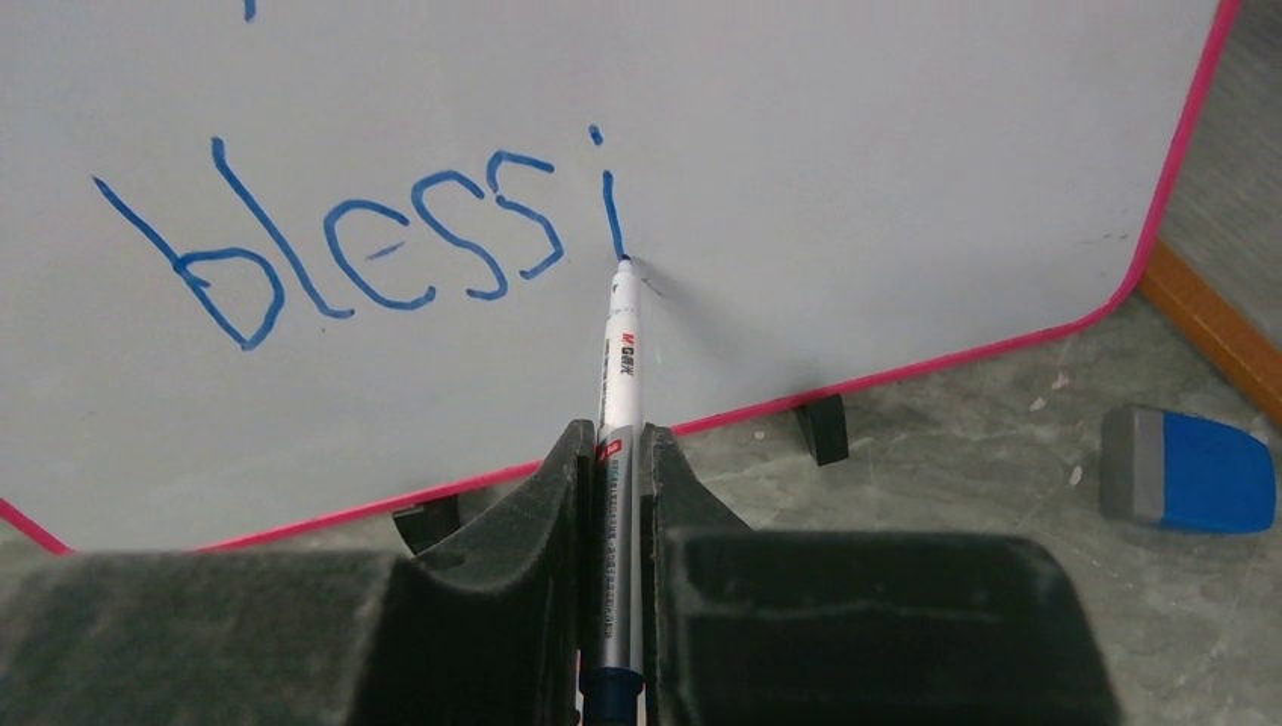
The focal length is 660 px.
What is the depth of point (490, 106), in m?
0.165
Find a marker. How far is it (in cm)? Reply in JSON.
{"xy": [611, 681], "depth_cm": 9.7}
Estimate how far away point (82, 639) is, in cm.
3.5
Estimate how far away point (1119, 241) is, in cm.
20.5
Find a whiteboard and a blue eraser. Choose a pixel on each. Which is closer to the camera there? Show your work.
Whiteboard: pixel (309, 177), depth ~ 17.1 cm
Blue eraser: pixel (1186, 468), depth ~ 24.2 cm
Compare the depths: 17.1 < 24.2
Answer: whiteboard
